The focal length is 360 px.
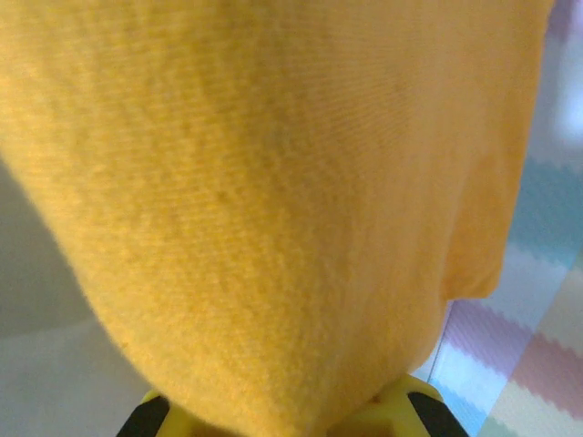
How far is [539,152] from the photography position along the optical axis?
282 millimetres

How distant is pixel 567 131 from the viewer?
0.263 meters

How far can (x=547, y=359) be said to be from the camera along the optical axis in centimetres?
36.6

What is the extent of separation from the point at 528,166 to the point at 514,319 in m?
0.173

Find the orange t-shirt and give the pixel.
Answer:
(273, 200)

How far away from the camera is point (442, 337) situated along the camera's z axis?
45.8 cm

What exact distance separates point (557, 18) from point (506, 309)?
27.1 cm

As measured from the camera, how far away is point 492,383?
0.438 meters

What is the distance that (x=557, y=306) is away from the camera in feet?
1.087

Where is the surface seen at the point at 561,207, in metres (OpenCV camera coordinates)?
(0.225, -0.010, 0.289)

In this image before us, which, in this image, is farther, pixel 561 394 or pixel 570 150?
pixel 561 394

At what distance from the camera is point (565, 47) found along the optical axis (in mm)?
241

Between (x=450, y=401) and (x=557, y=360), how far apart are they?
0.196 meters

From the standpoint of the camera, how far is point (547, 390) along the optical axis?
38.4 centimetres

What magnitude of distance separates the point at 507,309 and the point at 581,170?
0.550ft

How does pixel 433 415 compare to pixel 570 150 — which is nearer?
pixel 433 415

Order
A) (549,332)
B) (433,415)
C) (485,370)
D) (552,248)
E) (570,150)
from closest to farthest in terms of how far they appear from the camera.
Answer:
(433,415), (570,150), (552,248), (549,332), (485,370)

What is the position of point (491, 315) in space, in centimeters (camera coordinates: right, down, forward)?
(22.5, 10.5, 38.9)
